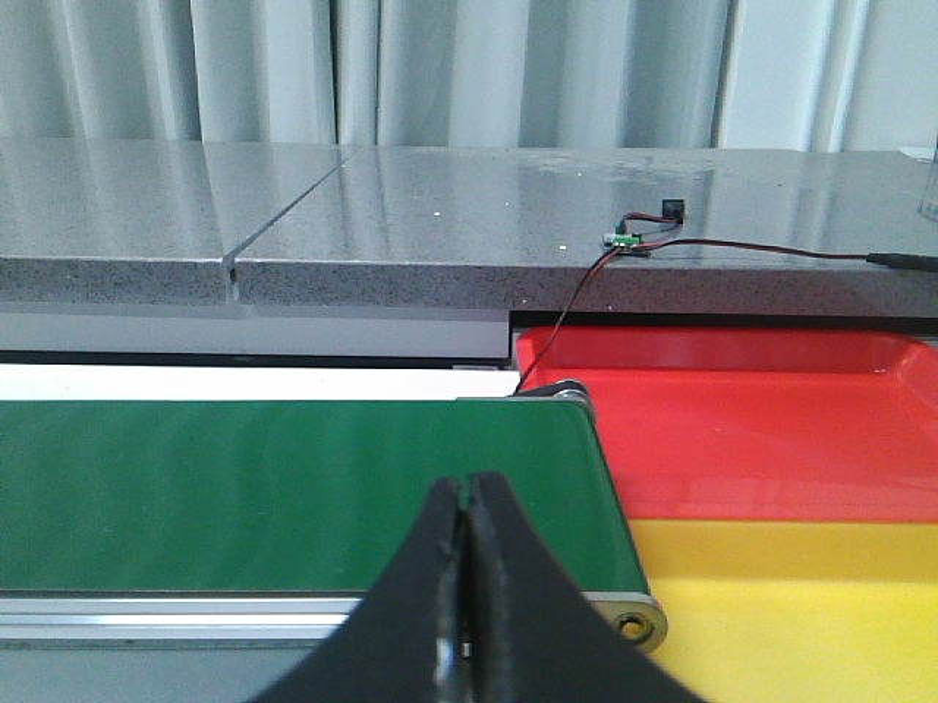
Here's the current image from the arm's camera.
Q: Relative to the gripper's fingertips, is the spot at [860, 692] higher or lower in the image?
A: lower
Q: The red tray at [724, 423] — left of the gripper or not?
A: no
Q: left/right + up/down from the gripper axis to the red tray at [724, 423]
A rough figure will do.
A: right by 18 cm, then down by 17 cm
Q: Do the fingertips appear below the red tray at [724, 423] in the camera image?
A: yes
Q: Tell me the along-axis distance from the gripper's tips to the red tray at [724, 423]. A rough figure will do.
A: 37 cm
